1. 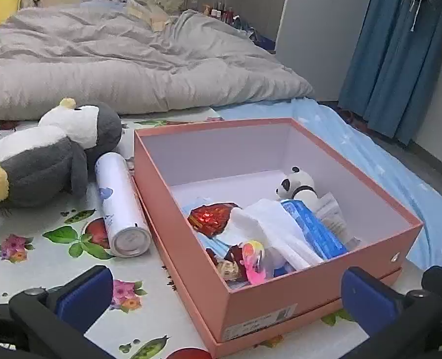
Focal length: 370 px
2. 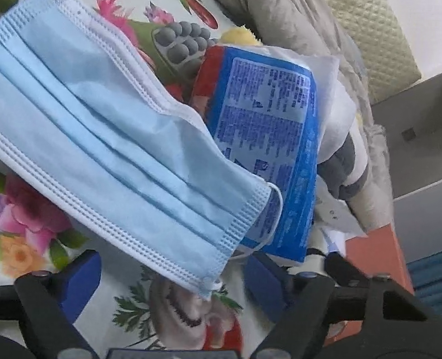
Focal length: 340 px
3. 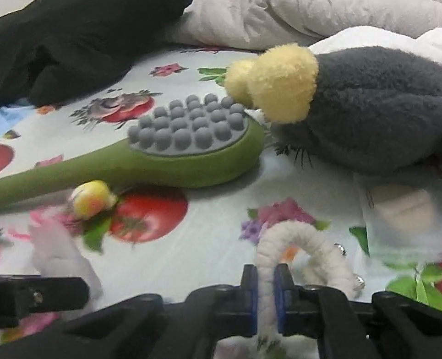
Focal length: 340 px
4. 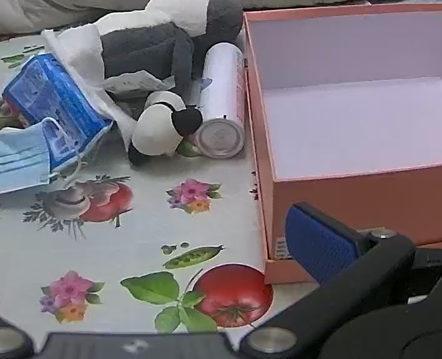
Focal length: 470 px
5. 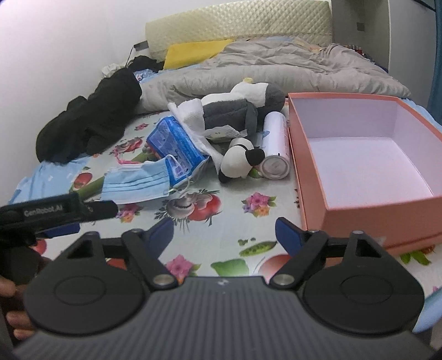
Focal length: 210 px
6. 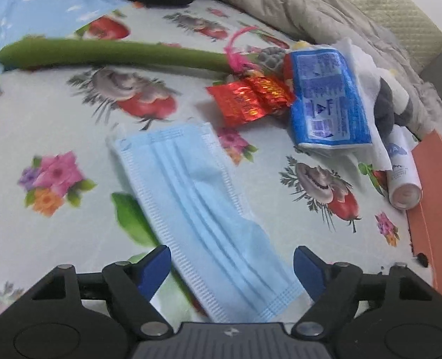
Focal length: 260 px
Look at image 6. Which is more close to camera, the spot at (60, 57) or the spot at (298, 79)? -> The spot at (60, 57) is closer to the camera.
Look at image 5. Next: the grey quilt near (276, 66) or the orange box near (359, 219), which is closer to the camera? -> That's the orange box.
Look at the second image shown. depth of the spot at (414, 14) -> Estimated at 164 centimeters.
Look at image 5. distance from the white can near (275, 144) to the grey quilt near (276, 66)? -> It comes to 47 centimeters.
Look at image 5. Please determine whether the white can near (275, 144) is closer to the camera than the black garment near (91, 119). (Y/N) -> Y
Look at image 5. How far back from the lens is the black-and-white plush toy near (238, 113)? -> 46 centimeters from the camera.
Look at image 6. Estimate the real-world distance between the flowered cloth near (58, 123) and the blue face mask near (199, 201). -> Roughly 15 centimeters in a straight line.
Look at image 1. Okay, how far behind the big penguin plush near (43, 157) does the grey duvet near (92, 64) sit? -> Roughly 34 centimeters farther from the camera.
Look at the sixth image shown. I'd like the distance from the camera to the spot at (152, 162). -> Roughly 22 centimeters.
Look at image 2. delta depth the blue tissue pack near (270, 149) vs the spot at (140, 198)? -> 7 centimeters more distance.
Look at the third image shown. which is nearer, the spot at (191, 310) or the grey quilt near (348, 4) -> It looks like the spot at (191, 310) is nearer.
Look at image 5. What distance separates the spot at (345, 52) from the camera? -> The spot at (345, 52) sits about 93 centimeters away.
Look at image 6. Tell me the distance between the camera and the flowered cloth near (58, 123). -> It's roughly 20 centimeters from the lens.
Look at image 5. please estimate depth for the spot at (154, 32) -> About 168 centimeters from the camera.
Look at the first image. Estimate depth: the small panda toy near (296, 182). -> Close to 62 centimeters.
